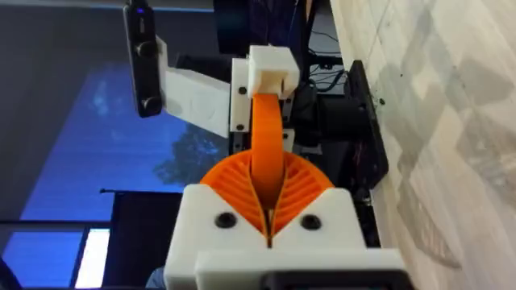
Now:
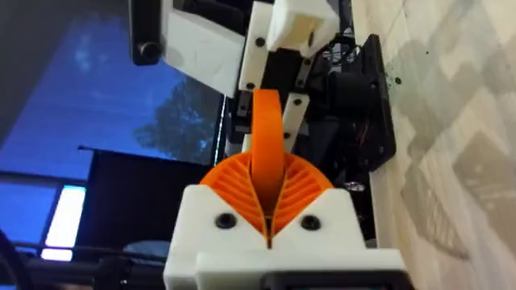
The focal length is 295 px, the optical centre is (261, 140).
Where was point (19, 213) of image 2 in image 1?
[50, 260]
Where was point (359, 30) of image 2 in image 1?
[346, 55]
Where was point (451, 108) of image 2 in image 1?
[427, 125]
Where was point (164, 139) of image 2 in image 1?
[182, 173]
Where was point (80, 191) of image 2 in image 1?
[105, 232]
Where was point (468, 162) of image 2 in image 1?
[446, 175]
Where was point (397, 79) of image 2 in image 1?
[381, 100]
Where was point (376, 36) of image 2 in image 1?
[360, 62]
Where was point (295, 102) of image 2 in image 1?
[283, 136]
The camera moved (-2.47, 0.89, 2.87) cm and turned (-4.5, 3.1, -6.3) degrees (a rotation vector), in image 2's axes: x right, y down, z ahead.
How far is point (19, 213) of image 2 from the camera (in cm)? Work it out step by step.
In image 1: (50, 260)
Lens distortion: small
With the camera's turn undone = (50, 260) rotated by (4.5, -3.1, 6.3) degrees = (20, 213)
Shift in x = 20 - 19 = 1 px, too small to triangulate
Estimated depth ≈ 205.6 cm
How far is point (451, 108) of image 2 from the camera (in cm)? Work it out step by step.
In image 1: (427, 125)
Lens distortion: small
With the camera's turn undone = (427, 125) rotated by (4.5, -3.1, 6.3) degrees = (409, 120)
Shift in x = 409 - 451 = -42 px
Pixels from centre = 409 - 261 = 148 px
Depth = (focal length * move right - pixels from centre * move ahead) / shift = (295 * (-2.47) - 148 * 2.87) / (-42) = (-728.65 - 424.76) / (-42) = -1153.41 / (-42) = 27.5 cm
